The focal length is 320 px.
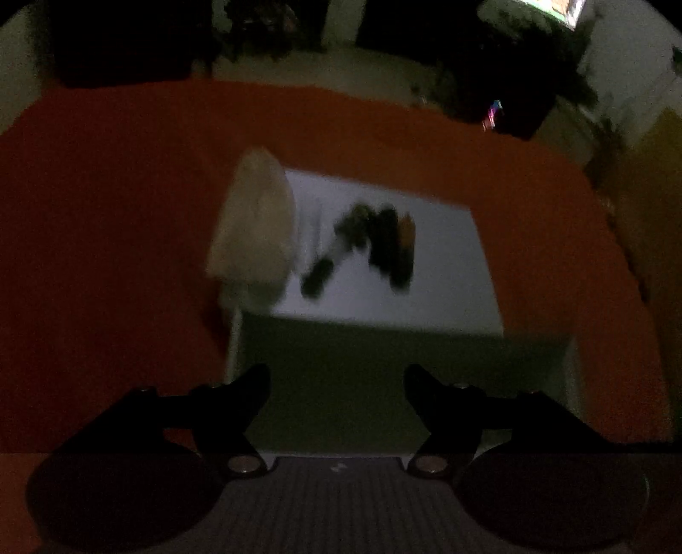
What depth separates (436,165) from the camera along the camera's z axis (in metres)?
0.63

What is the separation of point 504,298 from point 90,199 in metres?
0.73

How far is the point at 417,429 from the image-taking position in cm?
35.0

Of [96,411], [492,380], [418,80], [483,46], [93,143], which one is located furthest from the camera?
[418,80]

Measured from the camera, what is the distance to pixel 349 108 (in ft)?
2.25

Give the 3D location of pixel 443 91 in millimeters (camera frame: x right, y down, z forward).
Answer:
(735, -1437, 1828)

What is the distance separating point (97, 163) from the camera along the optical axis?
0.45 metres

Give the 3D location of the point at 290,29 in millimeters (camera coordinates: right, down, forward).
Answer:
(-365, -1971, 1718)

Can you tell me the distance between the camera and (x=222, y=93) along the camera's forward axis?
63.8 cm

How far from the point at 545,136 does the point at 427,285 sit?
1.20 metres

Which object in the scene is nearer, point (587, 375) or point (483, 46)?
point (587, 375)

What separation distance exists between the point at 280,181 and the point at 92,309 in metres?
0.31

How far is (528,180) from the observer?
0.70 meters

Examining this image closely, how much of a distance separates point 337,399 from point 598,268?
722mm

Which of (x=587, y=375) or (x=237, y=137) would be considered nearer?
(x=587, y=375)

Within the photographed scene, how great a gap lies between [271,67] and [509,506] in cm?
251.4

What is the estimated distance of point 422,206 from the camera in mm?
490

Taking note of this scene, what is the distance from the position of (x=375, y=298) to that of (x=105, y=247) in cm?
39.7

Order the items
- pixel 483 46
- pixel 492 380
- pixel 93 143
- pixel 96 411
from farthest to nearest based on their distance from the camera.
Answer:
pixel 483 46 > pixel 93 143 > pixel 492 380 > pixel 96 411

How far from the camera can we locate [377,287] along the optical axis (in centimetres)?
39.2

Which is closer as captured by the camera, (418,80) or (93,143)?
(93,143)

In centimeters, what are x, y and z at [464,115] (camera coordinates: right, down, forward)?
(74.7, -107.2, 157.8)

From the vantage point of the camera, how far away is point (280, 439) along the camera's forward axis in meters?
0.32
